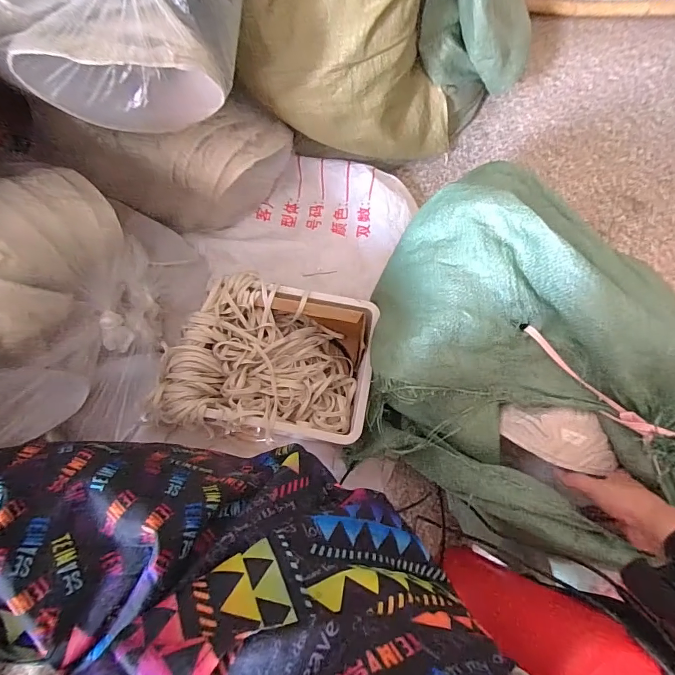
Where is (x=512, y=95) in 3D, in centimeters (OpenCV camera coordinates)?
(46.3, -64.2, 105.1)

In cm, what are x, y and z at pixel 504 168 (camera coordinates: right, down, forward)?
(25.7, -26.0, 60.8)

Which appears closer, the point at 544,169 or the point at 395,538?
the point at 395,538

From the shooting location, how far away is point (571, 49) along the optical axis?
1121mm

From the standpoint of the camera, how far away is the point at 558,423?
1.692 ft

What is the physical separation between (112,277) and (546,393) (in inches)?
26.04

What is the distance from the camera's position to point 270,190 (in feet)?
2.926

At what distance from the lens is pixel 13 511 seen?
0.281 metres

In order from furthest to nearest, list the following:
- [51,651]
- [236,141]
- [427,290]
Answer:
[236,141] → [427,290] → [51,651]

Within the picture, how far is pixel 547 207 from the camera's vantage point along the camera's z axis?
559 millimetres

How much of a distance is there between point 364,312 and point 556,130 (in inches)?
31.65

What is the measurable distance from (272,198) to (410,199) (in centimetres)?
31.6

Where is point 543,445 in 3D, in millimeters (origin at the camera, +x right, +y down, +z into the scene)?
(273, 143, 520)

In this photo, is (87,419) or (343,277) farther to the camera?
(343,277)

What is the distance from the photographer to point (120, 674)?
217 mm

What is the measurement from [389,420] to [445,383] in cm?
17.4

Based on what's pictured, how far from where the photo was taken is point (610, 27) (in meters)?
1.152

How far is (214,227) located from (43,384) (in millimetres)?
492

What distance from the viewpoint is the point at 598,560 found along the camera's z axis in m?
0.475

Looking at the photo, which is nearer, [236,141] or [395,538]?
[395,538]

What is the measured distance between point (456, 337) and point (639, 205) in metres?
0.805

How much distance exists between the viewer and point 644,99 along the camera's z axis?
41.74 inches

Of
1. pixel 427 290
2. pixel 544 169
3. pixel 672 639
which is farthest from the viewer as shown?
pixel 544 169
